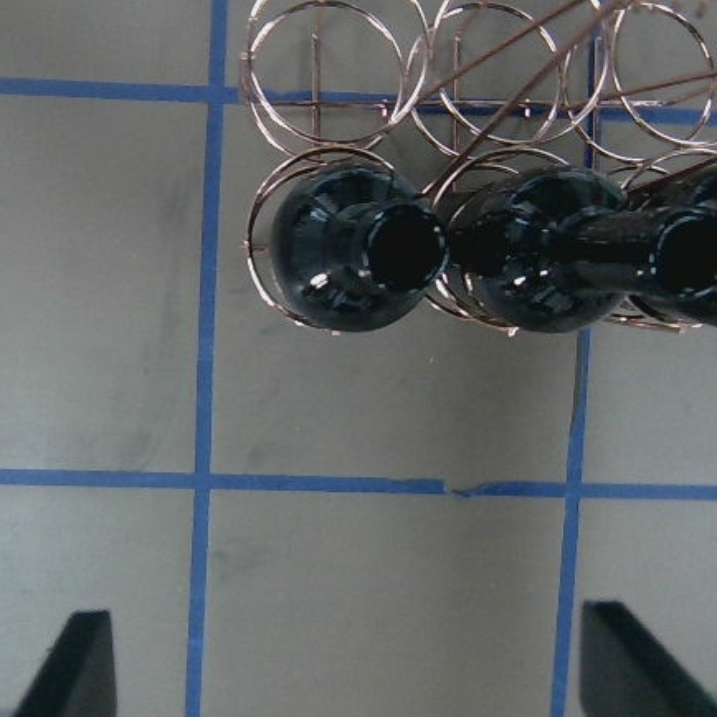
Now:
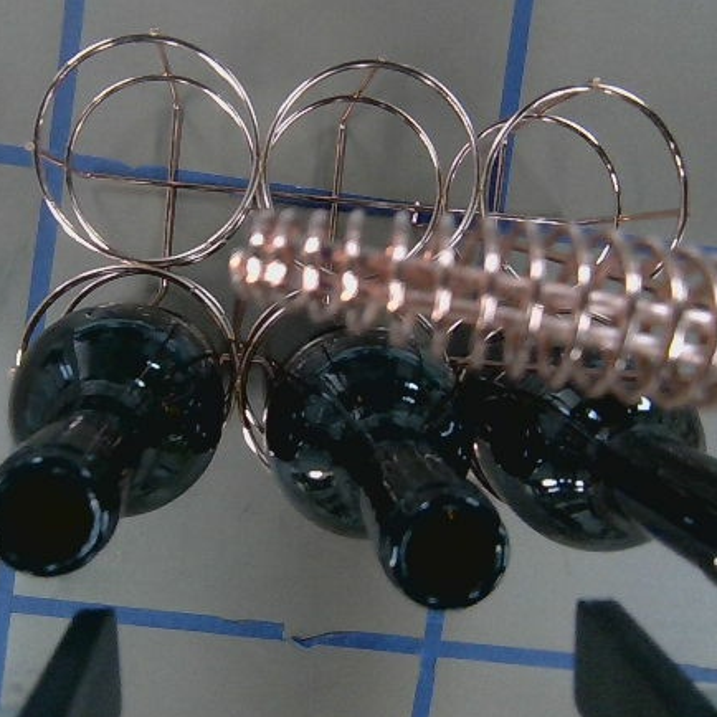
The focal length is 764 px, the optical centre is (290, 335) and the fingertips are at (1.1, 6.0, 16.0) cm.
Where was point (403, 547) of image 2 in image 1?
[663, 249]
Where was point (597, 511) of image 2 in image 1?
out of view
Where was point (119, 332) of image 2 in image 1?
[347, 180]
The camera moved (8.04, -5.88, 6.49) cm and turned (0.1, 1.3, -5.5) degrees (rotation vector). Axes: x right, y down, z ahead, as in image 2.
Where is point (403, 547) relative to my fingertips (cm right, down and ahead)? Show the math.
In image 1: (663, 249)
Lens distortion: small
Without the rotation = (663, 249) rotated by (-0.1, -1.3, 5.5) degrees = (648, 286)
Shift in y = 286 − 547 = -261 px
Pixels from centre = 286 − 335 = -49 px
Depth = (focal length × move down − pixels from centre × move ahead) ÷ shift = (764 × (-5.88) − (-49) × 6.49) ÷ (-261) = (-4492.32 − (-318.01)) ÷ (-261) = -4174.31 ÷ (-261) = 16.0 cm
Right of the camera = (x − centre x) × depth ÷ focal length = (403 − 290) × 16.0 ÷ 764 = 2.4 cm
Down from the camera = (y − centre y) × depth ÷ focal length = (547 − 335) × 16.0 ÷ 764 = 4.4 cm
Offset = (right, down, depth) − fingertips = (2.4, 4.4, 16.0) − (1.1, 6.0, 16.0) = (1.3, -1.6, 0.0) cm
Between the fingers? maybe
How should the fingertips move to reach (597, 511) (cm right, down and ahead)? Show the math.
In image 1: out of view, so can't triangulate
Depth ≈ 24.8 cm
Right of the camera = (x − centre x) × depth ÷ focal length = (597 − 290) × 24.8 ÷ 764 = 10.0 cm
Down from the camera = (y − centre y) × depth ÷ focal length = (511 − 335) × 24.8 ÷ 764 = 5.7 cm
Offset = (right, down, depth) − fingertips = (10.0, 5.7, 24.8) − (1.1, 6.0, 16.0) = (8.9, -0.3, 8.8) cm
Between the fingers? no
